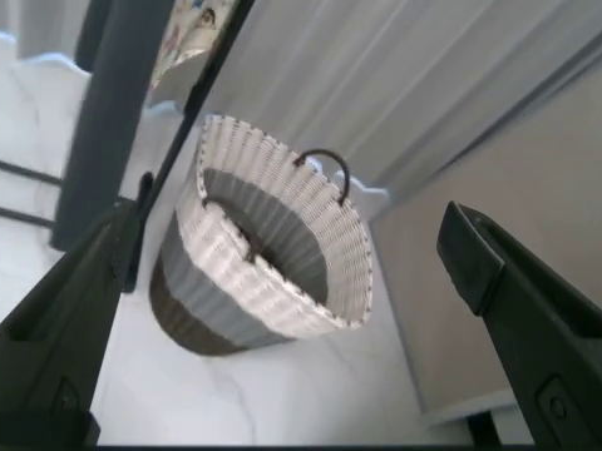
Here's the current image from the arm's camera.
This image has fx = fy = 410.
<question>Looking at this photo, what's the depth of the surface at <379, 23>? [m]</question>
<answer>Somewhere near 1.336 m.</answer>
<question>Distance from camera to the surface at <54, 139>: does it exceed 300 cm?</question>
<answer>nope</answer>
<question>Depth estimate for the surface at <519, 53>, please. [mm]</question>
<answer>The surface at <519, 53> sits about 1461 mm away.</answer>
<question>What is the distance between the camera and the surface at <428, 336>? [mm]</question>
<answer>It's 1426 mm away.</answer>
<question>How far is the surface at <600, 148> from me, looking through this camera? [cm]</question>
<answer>Close to 121.8 cm.</answer>
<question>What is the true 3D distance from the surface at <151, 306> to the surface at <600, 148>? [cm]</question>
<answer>The distance is about 131.5 cm.</answer>
